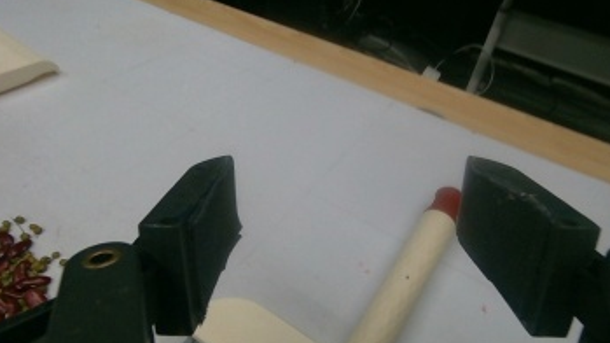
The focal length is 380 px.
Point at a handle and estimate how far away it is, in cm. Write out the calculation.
Position in the image: (371, 342)
Endpoints: (391, 269), (421, 287)
Size in the image = √((421 − 391)² + (287 − 269)²) = 35 px
Physical size ≈ 2.0 cm
Depth = focal length × physical size / size in the image = 380 × 2.0 / 35 = 21.7 cm
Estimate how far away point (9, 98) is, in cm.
33.4
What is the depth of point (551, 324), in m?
0.07
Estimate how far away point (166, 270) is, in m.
0.07
